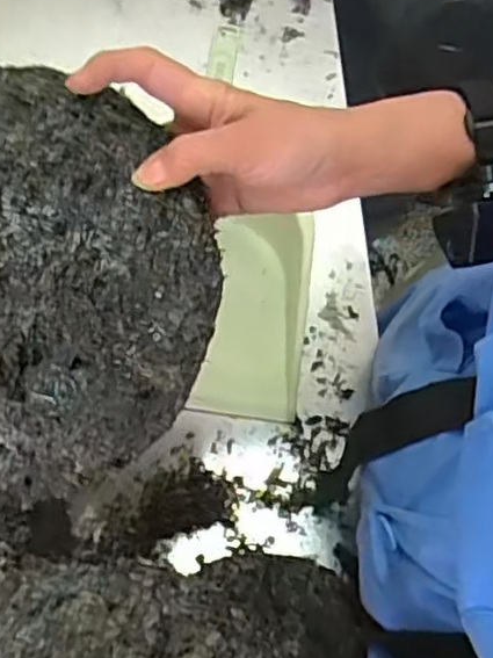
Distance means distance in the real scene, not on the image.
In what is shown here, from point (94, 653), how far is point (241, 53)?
642 millimetres

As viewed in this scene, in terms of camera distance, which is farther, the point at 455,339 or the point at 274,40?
the point at 274,40

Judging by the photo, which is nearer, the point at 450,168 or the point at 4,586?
the point at 4,586

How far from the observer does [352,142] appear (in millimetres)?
358

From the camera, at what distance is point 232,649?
32.2 centimetres

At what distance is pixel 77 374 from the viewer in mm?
354

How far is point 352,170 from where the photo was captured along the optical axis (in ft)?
1.198

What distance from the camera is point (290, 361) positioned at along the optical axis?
648mm

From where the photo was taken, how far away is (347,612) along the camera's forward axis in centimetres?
55.5

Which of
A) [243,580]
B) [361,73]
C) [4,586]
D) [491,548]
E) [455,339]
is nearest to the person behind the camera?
[491,548]

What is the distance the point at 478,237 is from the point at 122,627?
244 mm

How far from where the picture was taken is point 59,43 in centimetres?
79.3

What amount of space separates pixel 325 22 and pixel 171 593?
678 millimetres

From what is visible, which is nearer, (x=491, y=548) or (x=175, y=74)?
(x=491, y=548)

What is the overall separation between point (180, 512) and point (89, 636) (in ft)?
0.935

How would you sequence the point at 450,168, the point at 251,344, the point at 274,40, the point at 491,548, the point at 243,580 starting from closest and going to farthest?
1. the point at 491,548
2. the point at 450,168
3. the point at 243,580
4. the point at 251,344
5. the point at 274,40

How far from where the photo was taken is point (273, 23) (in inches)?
31.65

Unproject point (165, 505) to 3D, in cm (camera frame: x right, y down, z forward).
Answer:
(-6.8, 14.5, 60.9)

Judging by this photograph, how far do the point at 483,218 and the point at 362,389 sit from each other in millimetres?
325

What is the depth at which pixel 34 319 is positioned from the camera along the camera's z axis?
348 mm

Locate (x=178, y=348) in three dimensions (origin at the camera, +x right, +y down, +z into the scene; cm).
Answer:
(-3.4, 0.9, 35.7)

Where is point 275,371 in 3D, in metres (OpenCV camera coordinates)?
(0.025, 0.037, 0.648)

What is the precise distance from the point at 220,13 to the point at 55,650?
69.3cm
